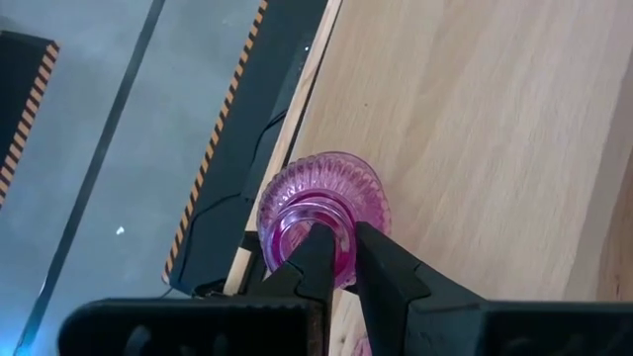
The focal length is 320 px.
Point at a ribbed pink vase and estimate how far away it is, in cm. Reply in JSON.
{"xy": [323, 191], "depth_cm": 12.7}
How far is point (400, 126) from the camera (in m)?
0.229
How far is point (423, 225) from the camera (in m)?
0.215
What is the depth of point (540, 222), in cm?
19.8
